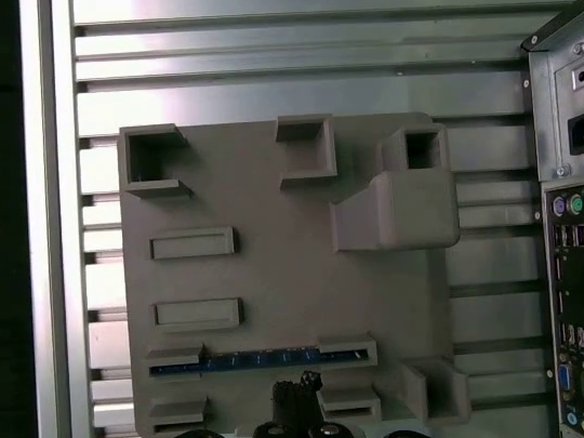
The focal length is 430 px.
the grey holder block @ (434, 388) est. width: 42 millimeters.
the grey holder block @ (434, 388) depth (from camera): 269 millimeters.
